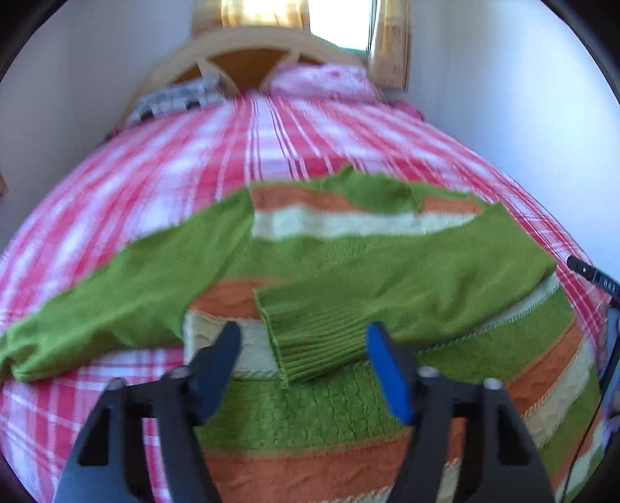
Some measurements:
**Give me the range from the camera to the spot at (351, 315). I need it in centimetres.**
Around 14.7 centimetres.

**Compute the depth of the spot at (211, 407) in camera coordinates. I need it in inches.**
That's 2.7 inches.

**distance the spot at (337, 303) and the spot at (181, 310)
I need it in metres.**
I get 0.109 metres.

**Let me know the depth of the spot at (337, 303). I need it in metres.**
The spot at (337, 303) sits about 0.157 metres away.

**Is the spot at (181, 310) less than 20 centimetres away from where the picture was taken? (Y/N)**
Y

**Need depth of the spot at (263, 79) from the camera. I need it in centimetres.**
Close to 117.9 centimetres.

